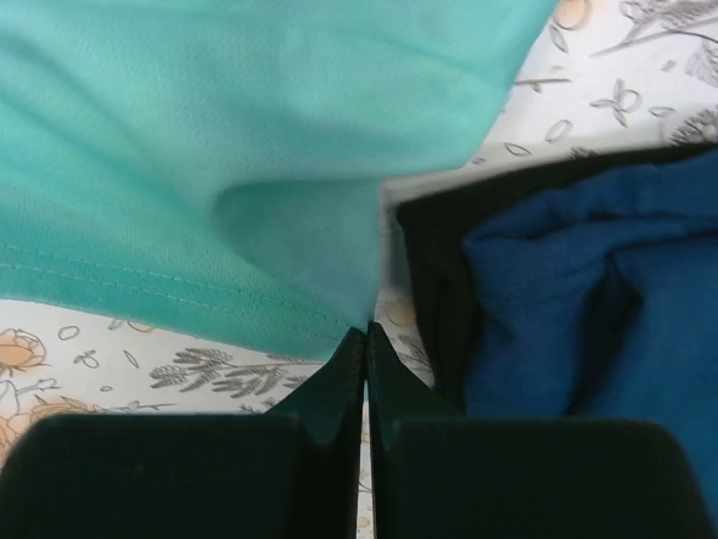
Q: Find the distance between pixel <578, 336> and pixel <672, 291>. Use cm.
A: about 2.5 centimetres
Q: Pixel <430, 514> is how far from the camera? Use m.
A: about 0.030 metres
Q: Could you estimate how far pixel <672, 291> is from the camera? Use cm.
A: about 11.5 centimetres
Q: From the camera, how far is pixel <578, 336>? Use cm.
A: about 12.6 centimetres
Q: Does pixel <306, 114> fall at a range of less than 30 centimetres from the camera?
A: yes
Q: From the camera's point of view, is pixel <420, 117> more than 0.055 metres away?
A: yes
